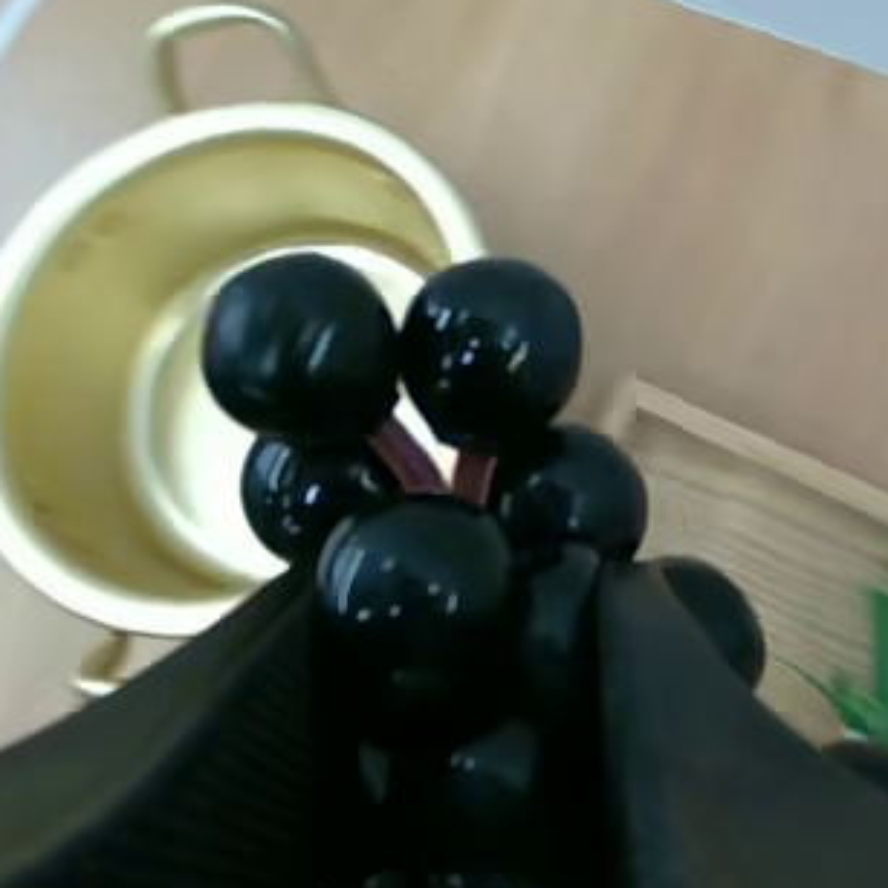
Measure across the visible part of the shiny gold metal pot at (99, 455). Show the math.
True span ≈ 16.2 cm
Edge pixels: (29, 581), (332, 109)
Apparent span = √((332 - 29)² + (581 - 109)²) = 561 px
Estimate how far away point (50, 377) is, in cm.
36.1
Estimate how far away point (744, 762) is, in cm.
7.3
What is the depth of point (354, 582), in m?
0.107
